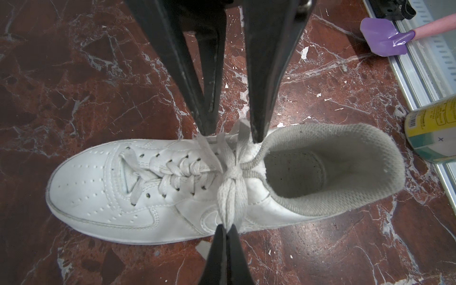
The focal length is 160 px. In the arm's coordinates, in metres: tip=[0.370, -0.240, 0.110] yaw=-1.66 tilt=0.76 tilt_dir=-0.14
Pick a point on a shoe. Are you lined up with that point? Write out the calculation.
Shoe: at (133, 191)
Where the gripper would land, going straight down: (222, 214)
Gap right in the picture ≈ -0.069 m
Gap up in the picture ≈ 0.024 m
Picture right, in the arm's axes = (cos(yaw), sin(yaw)) = (cos(-1.66), sin(-1.66)) = (-0.089, -0.996)
Picture up, in the arm's axes = (-sin(yaw), cos(yaw)) = (0.996, -0.089)
Move = gap right × picture right + gap up × picture up = -0.069 × (-0.089, -0.996) + 0.024 × (0.996, -0.089) = (0.030, 0.067) m
New position = tip + move = (0.370, -0.240) + (0.030, 0.067) = (0.400, -0.173) m
Distance to move = √(0.030² + 0.067²) = 0.073 m
Lined up (within 0.02 m)? 0.073 ≥ 0.02, so no
